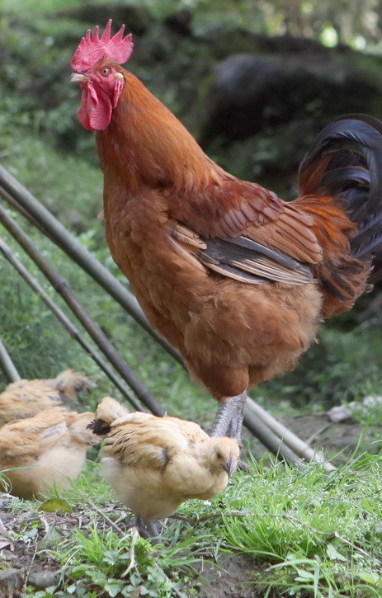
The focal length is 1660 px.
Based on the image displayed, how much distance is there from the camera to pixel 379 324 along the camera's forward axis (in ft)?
59.8

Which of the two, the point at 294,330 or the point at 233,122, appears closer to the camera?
the point at 294,330

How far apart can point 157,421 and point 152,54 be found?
19171 millimetres

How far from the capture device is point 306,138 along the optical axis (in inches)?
836

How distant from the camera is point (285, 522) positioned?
684cm

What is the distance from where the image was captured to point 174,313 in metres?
8.54

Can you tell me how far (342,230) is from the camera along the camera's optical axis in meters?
9.99

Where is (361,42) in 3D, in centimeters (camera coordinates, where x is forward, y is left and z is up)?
(3004, -310, 466)

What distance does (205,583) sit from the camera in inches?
257

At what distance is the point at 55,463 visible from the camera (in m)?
8.55

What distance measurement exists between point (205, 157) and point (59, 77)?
13842 millimetres

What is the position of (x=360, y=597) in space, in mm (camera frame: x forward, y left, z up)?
(6265, -634, -1120)

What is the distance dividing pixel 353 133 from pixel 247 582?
4.17 metres

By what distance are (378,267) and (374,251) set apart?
304mm

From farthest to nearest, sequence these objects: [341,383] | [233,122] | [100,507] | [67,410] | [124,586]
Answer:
[233,122], [341,383], [67,410], [100,507], [124,586]

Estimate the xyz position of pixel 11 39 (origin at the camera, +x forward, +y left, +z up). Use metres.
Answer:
(22.85, 2.48, 3.60)

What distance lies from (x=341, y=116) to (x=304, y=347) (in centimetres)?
183

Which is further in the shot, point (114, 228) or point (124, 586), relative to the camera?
point (114, 228)

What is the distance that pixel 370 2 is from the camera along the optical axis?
3030cm

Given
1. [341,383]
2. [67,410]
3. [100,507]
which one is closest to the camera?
[100,507]

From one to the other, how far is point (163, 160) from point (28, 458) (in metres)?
1.70

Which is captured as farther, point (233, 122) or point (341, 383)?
point (233, 122)

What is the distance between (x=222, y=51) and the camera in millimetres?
25318
